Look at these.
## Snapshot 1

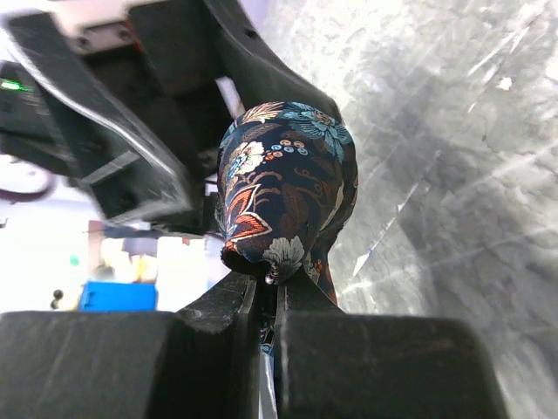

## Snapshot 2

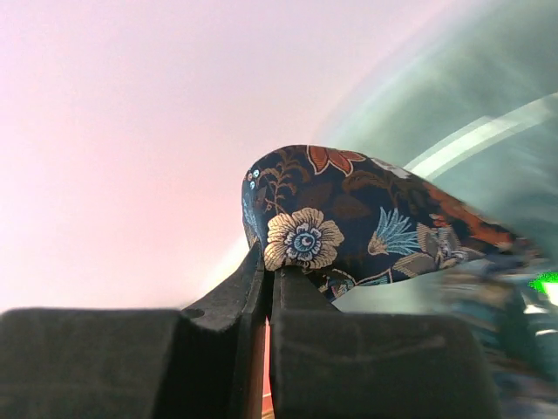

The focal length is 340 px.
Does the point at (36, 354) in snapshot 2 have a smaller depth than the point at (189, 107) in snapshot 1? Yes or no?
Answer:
yes
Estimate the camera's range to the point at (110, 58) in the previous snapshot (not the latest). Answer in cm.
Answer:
17.1 cm
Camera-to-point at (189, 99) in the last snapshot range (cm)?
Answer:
27.7 cm
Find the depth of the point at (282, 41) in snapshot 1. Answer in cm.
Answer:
47.3 cm
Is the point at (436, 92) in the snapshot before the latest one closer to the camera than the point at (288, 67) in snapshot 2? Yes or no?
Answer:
yes
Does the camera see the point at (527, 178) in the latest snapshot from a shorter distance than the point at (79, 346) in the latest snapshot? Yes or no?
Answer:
no
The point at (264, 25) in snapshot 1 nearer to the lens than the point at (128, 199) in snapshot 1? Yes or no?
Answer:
no
